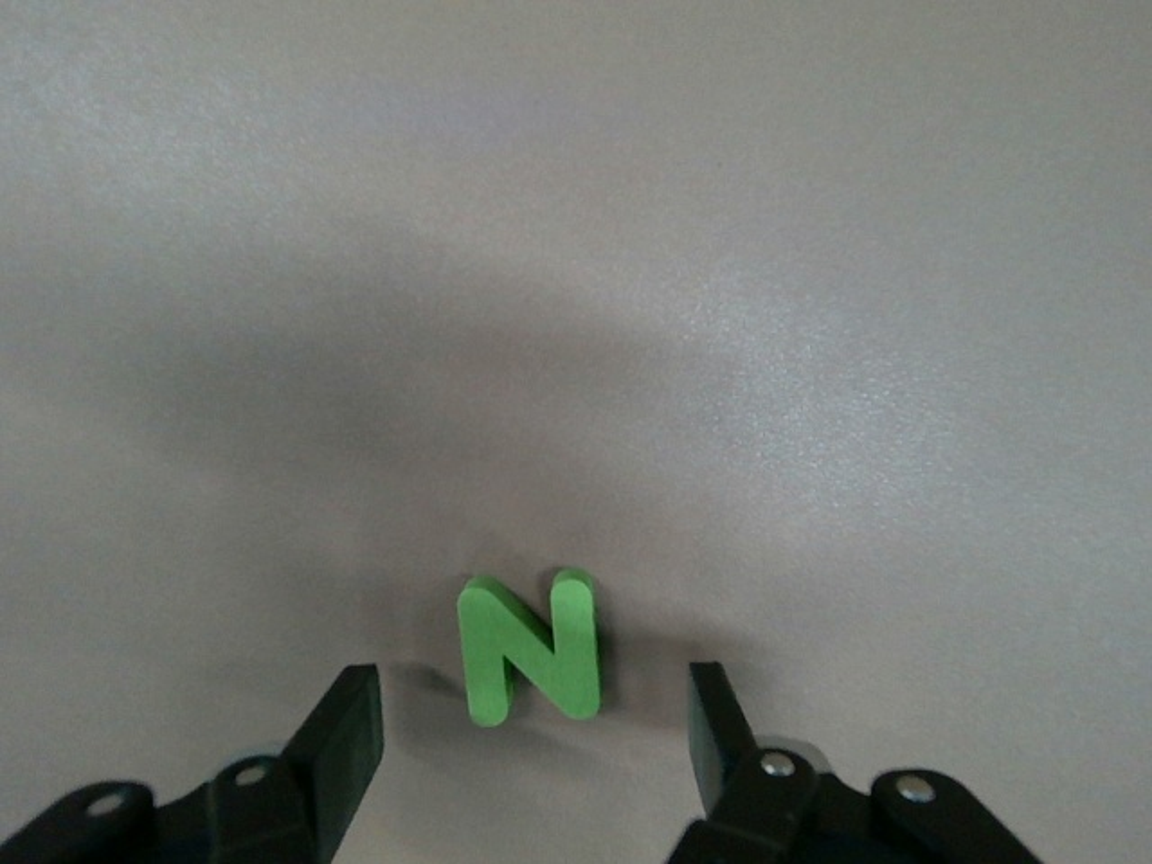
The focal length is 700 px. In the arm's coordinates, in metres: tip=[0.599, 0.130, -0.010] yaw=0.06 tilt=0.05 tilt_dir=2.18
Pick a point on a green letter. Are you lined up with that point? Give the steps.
Green letter: pixel (501, 634)
Going straight down, the gripper lands at: (534, 688)
Error right in the image ≈ -0.006 m
Error up in the image ≈ 0.017 m
Image right, in the arm's axes = (cos(yaw), sin(yaw)) = (cos(0.06), sin(0.06)) = (0.998, 0.060)
Image up, in the arm's axes = (-sin(yaw), cos(yaw)) = (-0.060, 0.998)
Move = error right · image right + error up · image up = -0.006 · (0.998, 0.060) + 0.017 · (-0.060, 0.998) = (-0.007, 0.017) m
Goal = tip + move = (0.599, 0.130) + (-0.007, 0.017) = (0.592, 0.147) m
Distance to move = √((-0.007)² + 0.017²) = 0.018 m
Lined up (within 0.02 m)? 0.018 < 0.02, so yes
